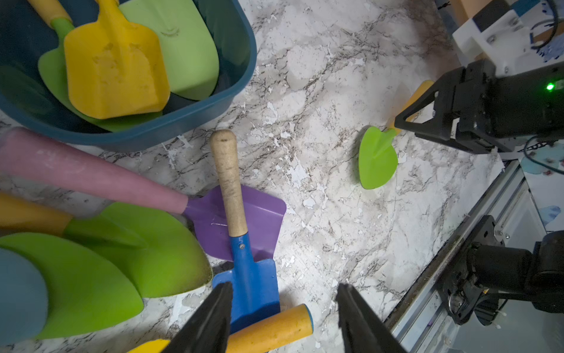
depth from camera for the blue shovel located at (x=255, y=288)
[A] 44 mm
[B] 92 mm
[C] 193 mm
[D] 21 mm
C
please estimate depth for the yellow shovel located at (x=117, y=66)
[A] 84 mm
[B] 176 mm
B
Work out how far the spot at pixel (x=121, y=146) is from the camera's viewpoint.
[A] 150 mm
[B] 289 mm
A
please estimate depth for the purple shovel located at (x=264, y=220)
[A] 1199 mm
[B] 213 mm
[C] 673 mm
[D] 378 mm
B
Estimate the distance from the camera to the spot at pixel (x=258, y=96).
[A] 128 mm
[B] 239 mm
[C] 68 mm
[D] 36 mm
B
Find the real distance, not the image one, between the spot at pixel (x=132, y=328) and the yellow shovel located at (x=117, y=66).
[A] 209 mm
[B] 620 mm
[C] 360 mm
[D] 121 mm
A
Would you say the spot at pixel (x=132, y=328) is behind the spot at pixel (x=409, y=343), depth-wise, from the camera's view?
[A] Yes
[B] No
B
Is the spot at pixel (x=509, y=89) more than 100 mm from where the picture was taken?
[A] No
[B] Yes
B
